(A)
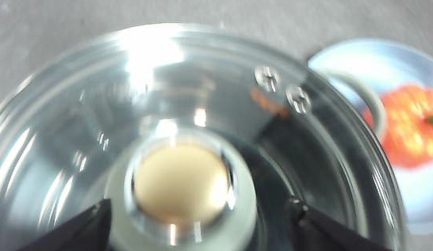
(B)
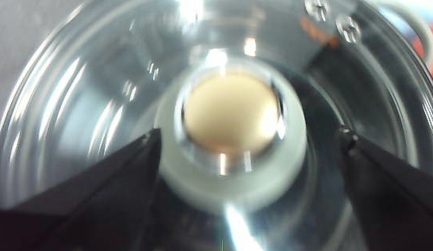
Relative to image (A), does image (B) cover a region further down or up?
Down.
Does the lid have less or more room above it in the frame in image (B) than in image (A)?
Less.
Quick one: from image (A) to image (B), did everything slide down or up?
Up.
